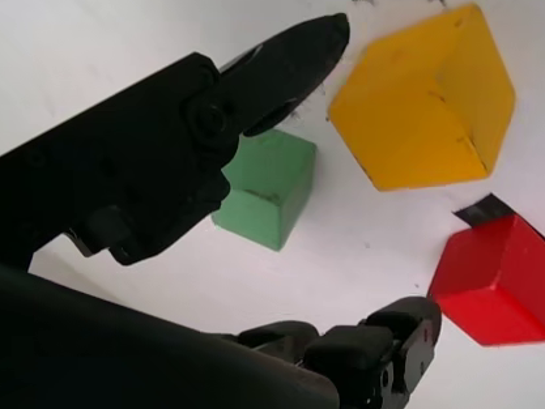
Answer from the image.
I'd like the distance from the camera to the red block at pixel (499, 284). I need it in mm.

244 mm or so.

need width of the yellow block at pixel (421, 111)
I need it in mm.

68 mm or so.

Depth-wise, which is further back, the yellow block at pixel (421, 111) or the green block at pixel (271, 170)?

Looks like the green block.

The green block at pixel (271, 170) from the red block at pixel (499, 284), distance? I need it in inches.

roughly 5.1 in

